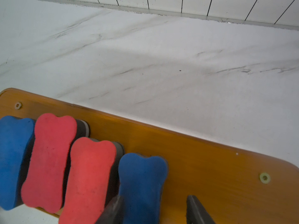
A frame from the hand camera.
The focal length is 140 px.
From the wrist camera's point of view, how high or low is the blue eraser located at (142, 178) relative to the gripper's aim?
1.1 cm up

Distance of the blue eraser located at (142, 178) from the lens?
Approximately 9.9 cm

